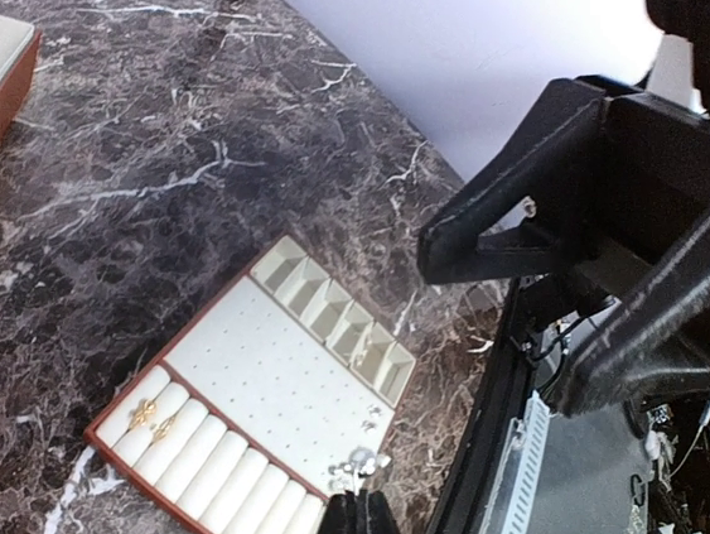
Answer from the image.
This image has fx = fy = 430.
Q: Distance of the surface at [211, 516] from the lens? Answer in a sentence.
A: Measured from the camera, the surface at [211, 516] is 19.2 cm away.
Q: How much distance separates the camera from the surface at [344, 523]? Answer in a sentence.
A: Seen from the camera, the surface at [344, 523] lies at a depth of 7.5 cm.
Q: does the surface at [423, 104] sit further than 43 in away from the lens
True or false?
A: False
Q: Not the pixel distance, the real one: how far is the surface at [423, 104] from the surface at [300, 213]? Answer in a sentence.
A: distance from the surface at [423, 104] to the surface at [300, 213] is roughly 44.1 cm
